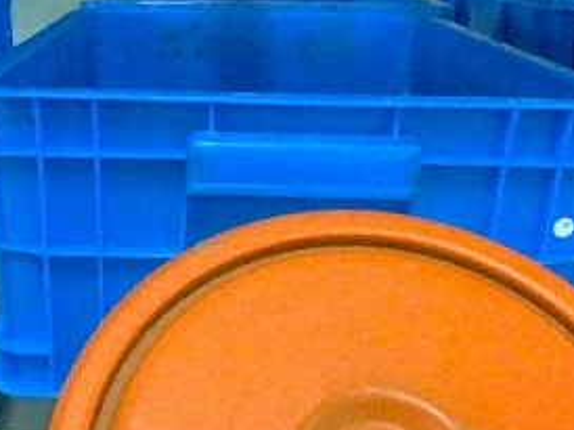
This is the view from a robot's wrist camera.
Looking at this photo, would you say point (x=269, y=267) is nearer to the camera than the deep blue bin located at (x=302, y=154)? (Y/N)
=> Y
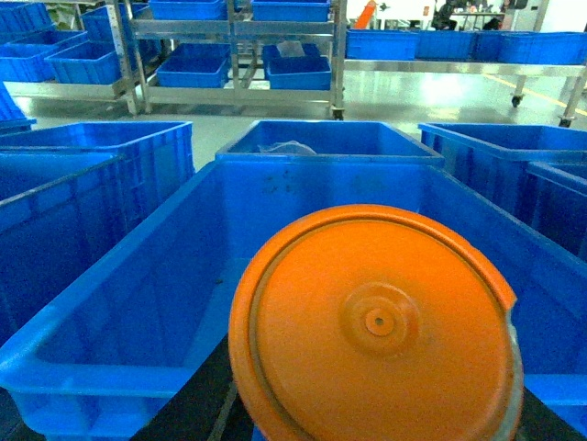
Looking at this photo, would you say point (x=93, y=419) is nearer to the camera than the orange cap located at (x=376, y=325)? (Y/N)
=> N
